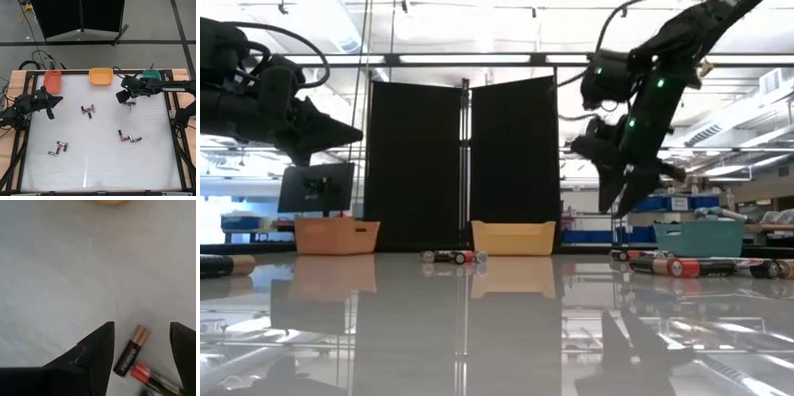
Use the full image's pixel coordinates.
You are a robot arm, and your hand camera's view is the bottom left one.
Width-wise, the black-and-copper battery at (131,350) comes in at 13mm.
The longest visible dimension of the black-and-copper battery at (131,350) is 50mm.
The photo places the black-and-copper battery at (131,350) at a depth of 164mm.
